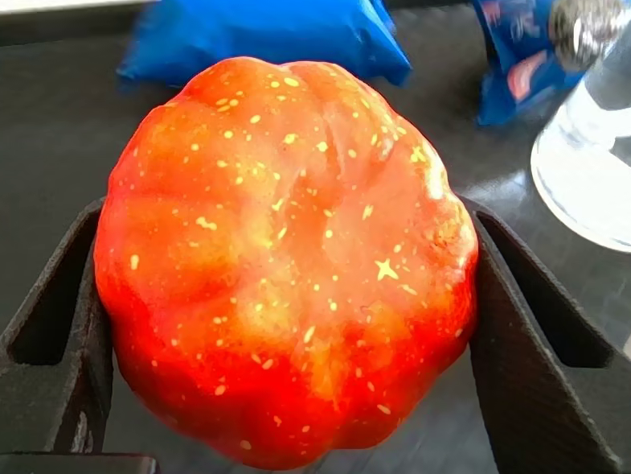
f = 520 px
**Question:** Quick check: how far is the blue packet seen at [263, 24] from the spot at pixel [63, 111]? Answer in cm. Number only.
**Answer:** 9.7

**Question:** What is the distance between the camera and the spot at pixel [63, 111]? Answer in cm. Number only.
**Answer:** 21.8

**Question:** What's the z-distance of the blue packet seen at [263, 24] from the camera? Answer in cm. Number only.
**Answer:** 20.2

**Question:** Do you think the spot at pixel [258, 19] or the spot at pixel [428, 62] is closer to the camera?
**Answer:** spot at pixel [258, 19]

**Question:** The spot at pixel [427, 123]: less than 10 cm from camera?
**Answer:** No

